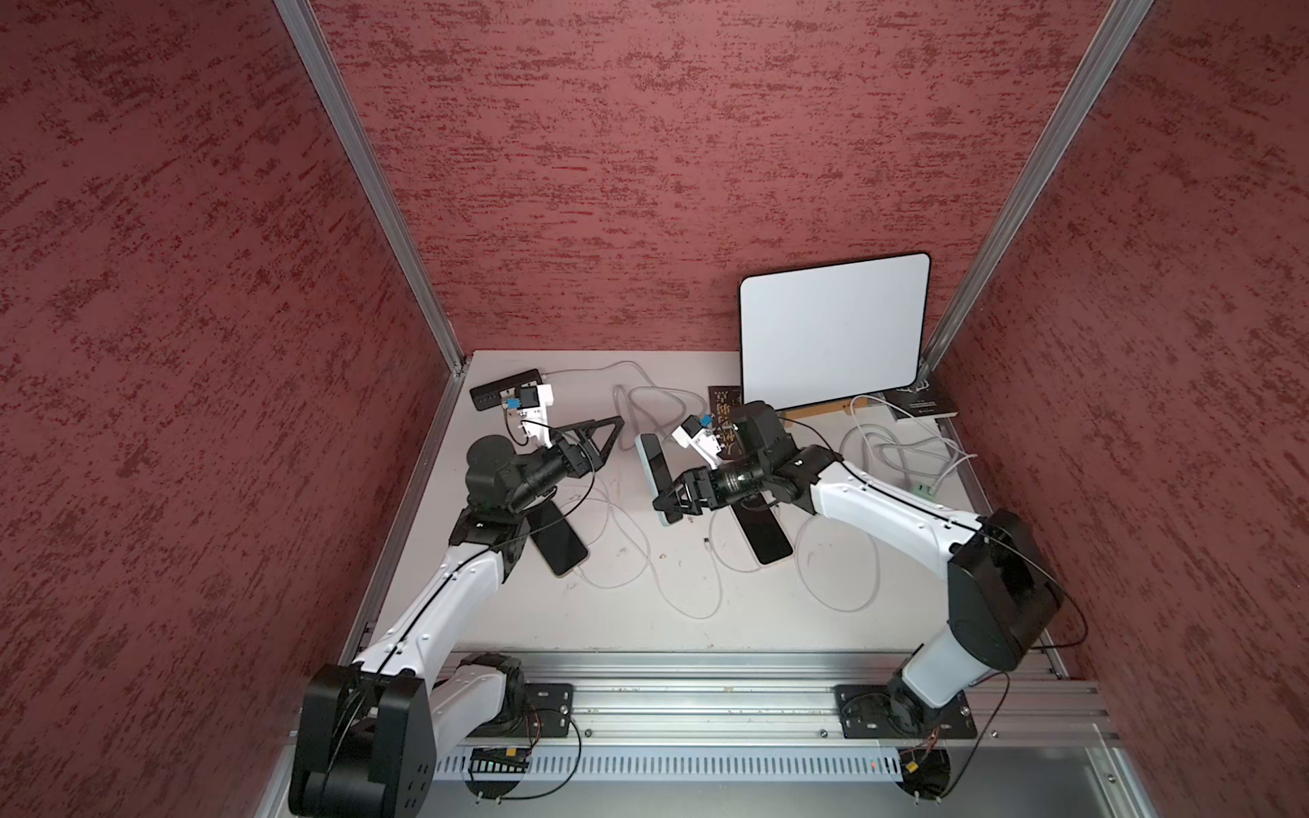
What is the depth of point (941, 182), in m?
0.921
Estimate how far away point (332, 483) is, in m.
0.821
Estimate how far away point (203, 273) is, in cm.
59.1
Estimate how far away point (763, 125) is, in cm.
84.0
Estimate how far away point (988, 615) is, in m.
0.447
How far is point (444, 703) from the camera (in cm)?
52.9
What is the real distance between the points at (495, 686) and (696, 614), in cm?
34.5
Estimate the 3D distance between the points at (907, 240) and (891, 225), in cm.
5.6
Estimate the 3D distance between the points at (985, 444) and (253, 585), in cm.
130.7
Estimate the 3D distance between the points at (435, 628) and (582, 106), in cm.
79.6
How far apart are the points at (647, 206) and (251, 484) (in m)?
0.770
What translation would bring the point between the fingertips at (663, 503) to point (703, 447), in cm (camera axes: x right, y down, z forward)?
6.3, -9.1, -2.4
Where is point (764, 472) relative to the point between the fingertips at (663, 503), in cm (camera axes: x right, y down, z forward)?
14.0, -6.4, -10.7
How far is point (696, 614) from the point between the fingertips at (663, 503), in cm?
22.1
